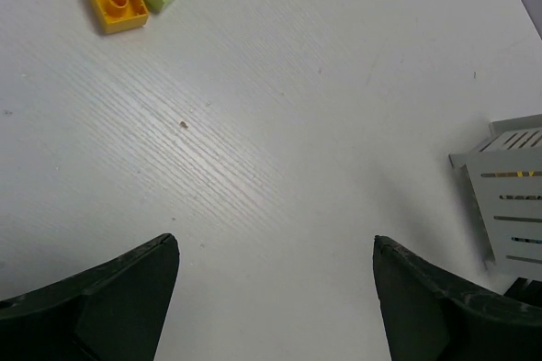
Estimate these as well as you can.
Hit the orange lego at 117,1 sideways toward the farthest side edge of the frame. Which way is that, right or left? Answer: right
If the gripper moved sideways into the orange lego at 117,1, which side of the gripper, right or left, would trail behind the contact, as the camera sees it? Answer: right
